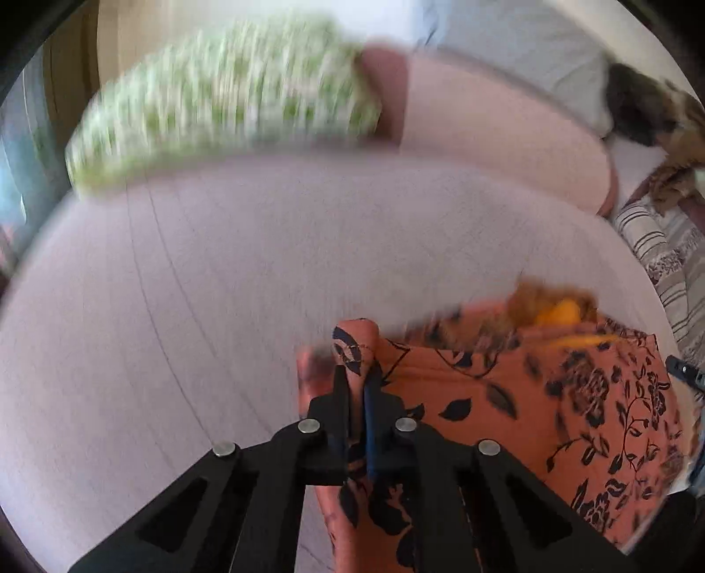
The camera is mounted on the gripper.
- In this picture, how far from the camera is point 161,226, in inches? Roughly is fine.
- about 9 in
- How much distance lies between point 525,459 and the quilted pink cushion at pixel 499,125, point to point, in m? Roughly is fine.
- about 0.58 m
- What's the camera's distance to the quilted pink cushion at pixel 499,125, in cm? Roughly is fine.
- about 41 cm
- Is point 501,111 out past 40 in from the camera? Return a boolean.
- false
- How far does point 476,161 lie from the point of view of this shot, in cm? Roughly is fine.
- about 46 cm
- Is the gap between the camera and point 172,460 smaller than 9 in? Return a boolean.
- true
